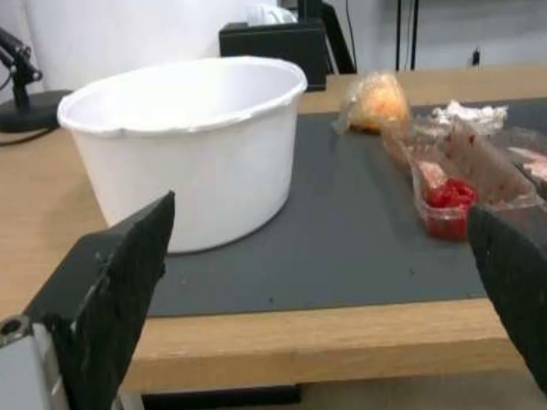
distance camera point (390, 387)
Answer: Point (390, 387) sits about 120.5 cm away.
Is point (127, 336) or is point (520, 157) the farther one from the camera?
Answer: Point (520, 157) is farther.
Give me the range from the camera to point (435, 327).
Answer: Depth: 24.8 cm.
